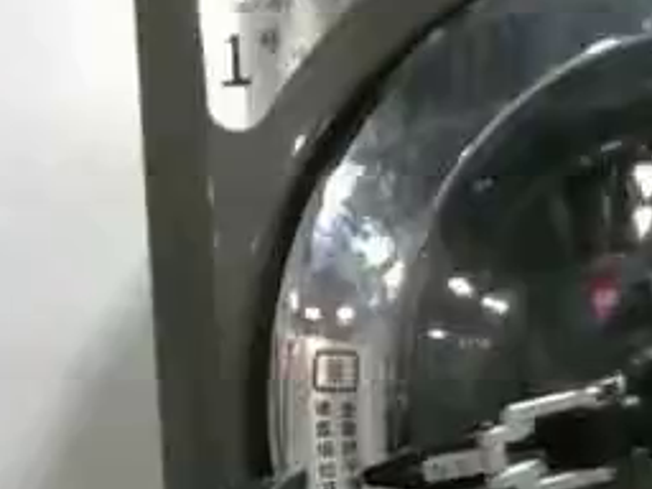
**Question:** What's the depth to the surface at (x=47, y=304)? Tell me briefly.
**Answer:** Depth: 54.2in.

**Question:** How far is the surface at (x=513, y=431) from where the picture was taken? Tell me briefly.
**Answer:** Estimated at 12.9in.

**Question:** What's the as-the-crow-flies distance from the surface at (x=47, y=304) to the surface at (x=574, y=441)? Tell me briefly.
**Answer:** Roughly 46.1in in a straight line.

